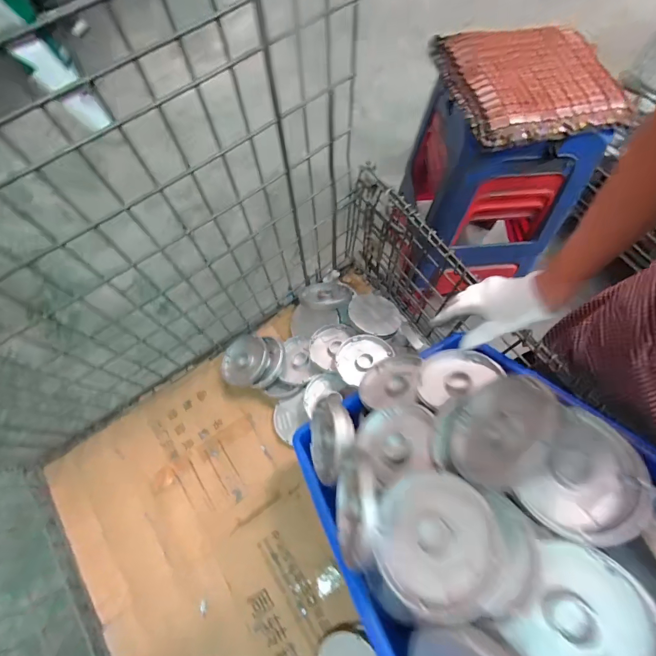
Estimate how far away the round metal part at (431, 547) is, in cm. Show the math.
Opposite edges: (437, 471), (437, 624)
Physical size ≈ 17.6 cm
Size in the image = 624 - 471 = 153 px
Focal length ≈ 360 px
Distance from the camera = focal length * physical size / size in the image = 360 * 17.6 / 153 = 41.4 cm
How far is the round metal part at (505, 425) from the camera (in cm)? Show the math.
Opposite edges: (436, 425), (560, 425)
Physical size ≈ 15.7 cm
Size in the image = 560 - 436 = 124 px
Distance from the camera = focal length * physical size / size in the image = 360 * 15.7 / 124 = 45.6 cm
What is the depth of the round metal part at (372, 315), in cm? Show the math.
Opposite edges: (348, 315), (403, 316)
Physical size ≈ 14.0 cm
Size in the image = sqrt((403 - 348)^2 + (316 - 315)^2) = 55 px
Distance from the camera = focal length * physical size / size in the image = 360 * 14.0 / 55 = 91.6 cm
